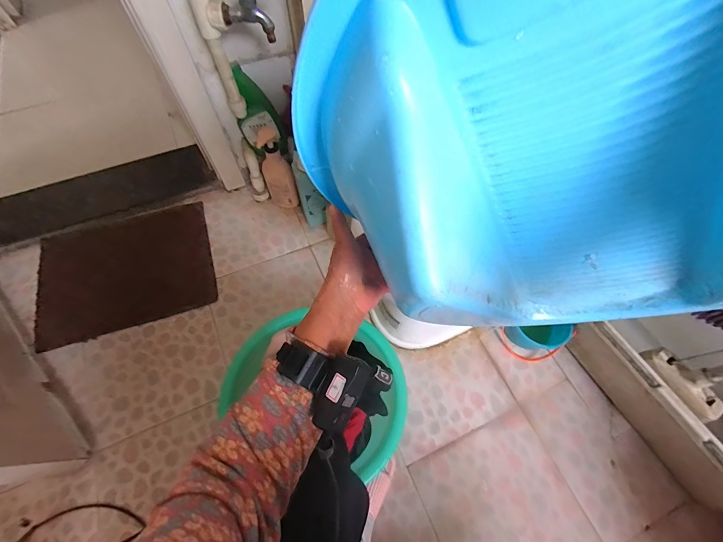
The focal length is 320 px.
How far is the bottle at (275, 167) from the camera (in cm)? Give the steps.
Endpoints: (262, 127), (289, 209)
True size ≈ 23.4 cm
Size in the image = √((289 - 262)² + (209 - 127)²) = 86 px
Depth = focal length × true size / size in the image = 320 × 23.4 / 86 = 87.1 cm
